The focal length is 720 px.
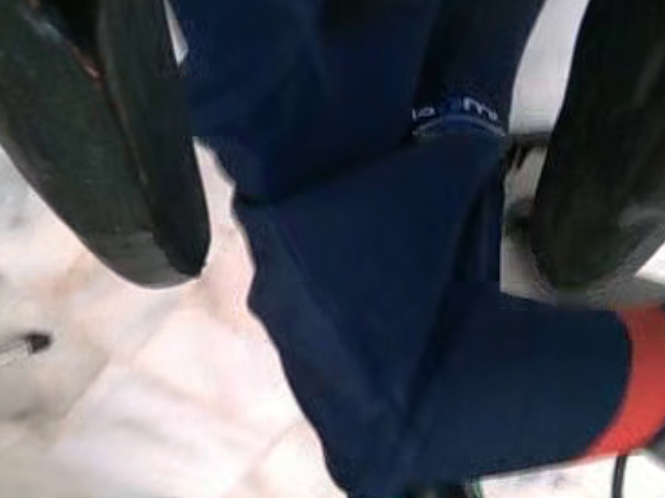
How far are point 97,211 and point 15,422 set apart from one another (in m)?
1.157

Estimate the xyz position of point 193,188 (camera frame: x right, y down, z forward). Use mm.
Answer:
(-19, -8, 100)

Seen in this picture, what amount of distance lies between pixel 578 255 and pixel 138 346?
1.009 m

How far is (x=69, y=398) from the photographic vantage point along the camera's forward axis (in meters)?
1.080

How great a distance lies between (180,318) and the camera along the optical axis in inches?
40.73

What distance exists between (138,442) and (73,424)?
0.104m

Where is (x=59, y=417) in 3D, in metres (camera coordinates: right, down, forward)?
(-0.423, 0.260, 1.094)

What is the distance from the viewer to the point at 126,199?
77 mm

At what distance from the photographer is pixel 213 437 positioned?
1111 mm

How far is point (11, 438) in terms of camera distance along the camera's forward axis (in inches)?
43.83

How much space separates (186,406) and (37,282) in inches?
11.12

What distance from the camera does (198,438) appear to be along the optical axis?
111.2 centimetres

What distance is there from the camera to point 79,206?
7.8cm

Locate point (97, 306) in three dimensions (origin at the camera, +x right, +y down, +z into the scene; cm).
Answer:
(-33.4, 8.2, 102.1)

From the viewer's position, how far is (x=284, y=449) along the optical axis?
1126 mm

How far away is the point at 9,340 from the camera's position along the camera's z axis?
1043 millimetres
